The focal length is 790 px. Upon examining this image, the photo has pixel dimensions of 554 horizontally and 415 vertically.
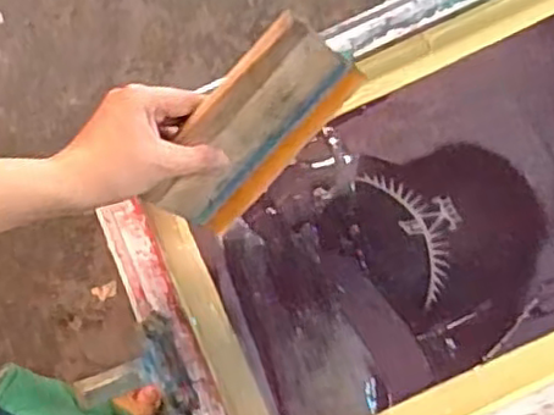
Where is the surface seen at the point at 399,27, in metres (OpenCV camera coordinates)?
(0.112, -0.165, 0.723)

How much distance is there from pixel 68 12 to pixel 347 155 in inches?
36.87

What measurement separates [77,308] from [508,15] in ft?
3.00

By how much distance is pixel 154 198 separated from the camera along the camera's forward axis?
59.9 centimetres

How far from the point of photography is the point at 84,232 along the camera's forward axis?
1387mm

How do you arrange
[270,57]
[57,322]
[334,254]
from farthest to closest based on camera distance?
[57,322] > [334,254] > [270,57]

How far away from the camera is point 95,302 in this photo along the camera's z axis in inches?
53.50

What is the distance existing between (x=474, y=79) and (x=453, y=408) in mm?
291

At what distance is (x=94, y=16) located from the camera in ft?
4.80

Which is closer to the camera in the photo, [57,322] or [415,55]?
[415,55]

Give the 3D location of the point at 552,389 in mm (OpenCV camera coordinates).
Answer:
(206, 137, 620)

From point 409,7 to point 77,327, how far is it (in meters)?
0.88

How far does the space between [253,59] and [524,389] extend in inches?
13.02

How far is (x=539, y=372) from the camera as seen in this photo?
644 mm

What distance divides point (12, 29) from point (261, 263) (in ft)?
3.63

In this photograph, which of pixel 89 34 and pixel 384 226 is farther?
pixel 89 34

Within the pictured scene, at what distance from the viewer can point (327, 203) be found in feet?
2.31

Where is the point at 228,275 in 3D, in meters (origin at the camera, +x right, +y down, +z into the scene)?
(-0.043, 0.060, 0.700)

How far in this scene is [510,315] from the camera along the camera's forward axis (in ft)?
2.18

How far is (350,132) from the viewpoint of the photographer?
2.379ft

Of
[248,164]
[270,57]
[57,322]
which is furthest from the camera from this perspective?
[57,322]

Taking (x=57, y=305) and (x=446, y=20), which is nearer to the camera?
(x=446, y=20)

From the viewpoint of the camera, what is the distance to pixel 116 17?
1463 mm
